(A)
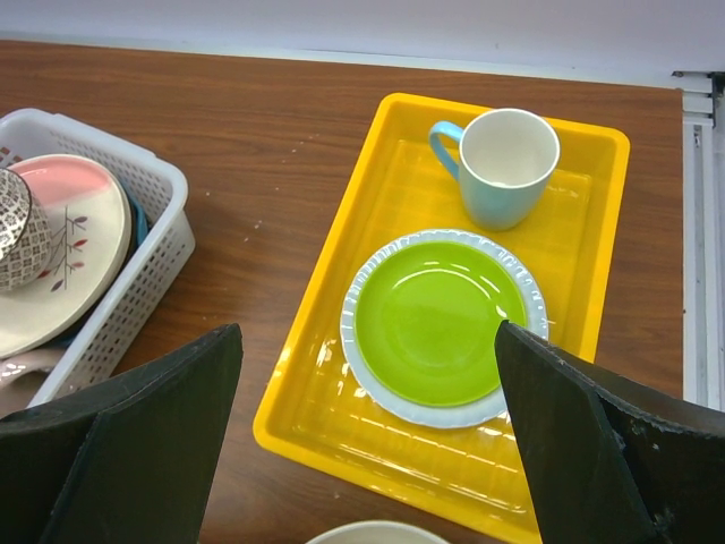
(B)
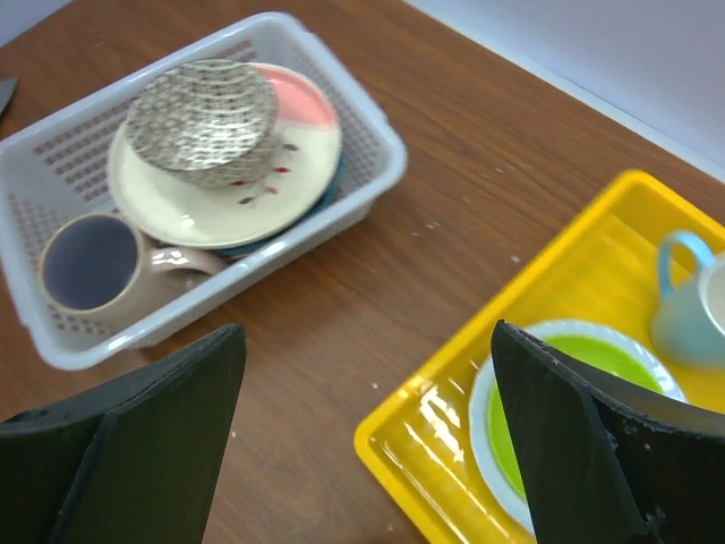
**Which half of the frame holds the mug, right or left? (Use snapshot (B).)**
Left

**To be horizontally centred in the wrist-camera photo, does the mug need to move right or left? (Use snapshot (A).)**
Left

